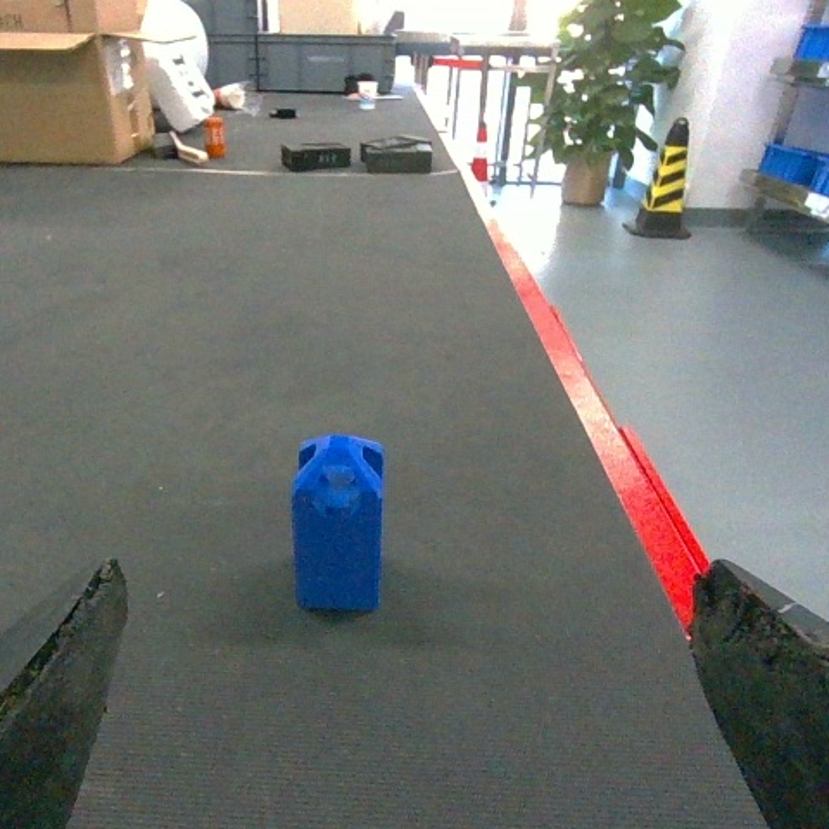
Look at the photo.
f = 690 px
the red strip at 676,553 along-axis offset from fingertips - 0.26 meters
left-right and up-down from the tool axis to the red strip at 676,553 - 0.19 meters to the right and 0.21 meters down
